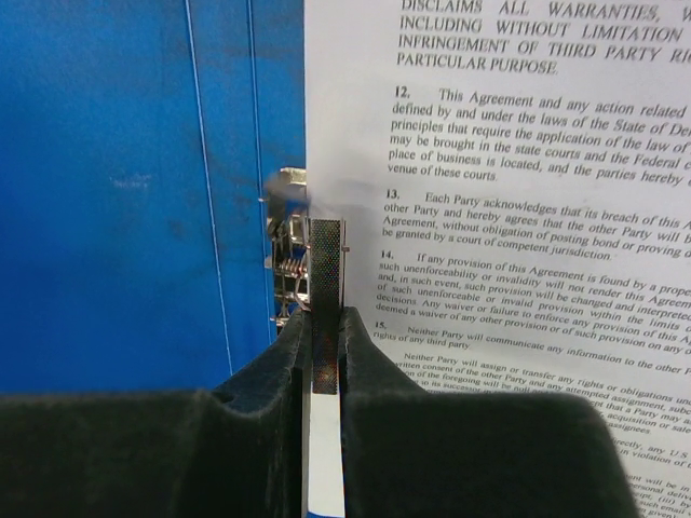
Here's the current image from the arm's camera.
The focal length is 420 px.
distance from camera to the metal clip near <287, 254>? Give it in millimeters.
About 151mm from the camera.
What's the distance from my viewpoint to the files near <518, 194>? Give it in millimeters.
Close to 128mm.
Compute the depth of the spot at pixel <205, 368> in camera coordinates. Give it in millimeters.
That's 193mm.
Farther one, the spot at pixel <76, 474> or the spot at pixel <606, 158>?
The spot at pixel <606, 158> is the farther one.
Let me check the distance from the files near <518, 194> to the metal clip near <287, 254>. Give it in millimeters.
About 79mm apart.
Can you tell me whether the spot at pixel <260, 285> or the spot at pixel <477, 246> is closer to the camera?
The spot at pixel <477, 246> is closer.
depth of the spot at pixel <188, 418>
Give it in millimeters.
Somewhere near 38mm.
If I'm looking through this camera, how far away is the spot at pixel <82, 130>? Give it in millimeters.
About 147mm from the camera.
